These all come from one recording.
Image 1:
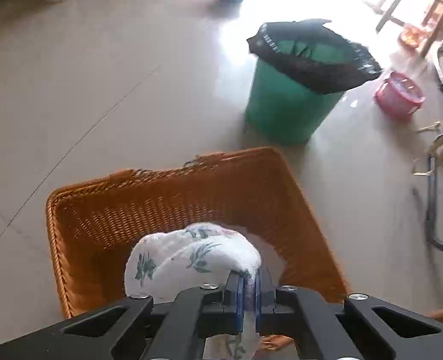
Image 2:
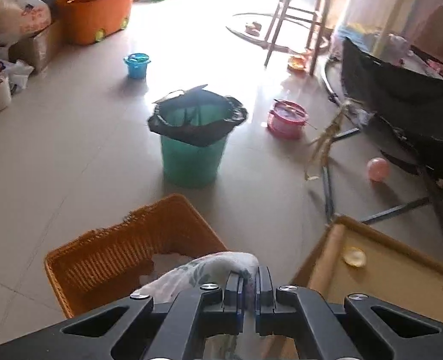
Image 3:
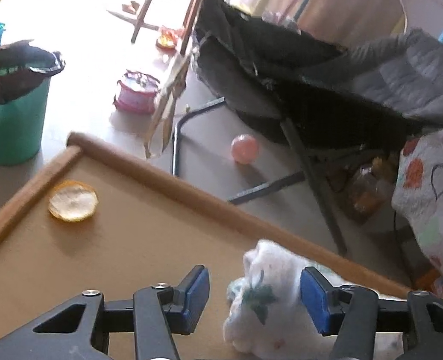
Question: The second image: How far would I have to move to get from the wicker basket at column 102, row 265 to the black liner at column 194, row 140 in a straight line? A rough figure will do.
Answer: Roughly 17 inches

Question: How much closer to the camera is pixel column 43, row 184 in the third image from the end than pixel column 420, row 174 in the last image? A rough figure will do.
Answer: 11 inches

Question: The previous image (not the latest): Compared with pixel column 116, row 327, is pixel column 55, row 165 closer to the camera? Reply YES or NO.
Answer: NO

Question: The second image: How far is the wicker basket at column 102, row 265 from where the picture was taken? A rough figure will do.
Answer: Roughly 30 inches

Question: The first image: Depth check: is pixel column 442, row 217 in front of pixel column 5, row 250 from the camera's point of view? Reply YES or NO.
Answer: NO

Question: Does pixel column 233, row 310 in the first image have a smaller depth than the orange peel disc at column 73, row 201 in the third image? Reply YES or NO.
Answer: YES

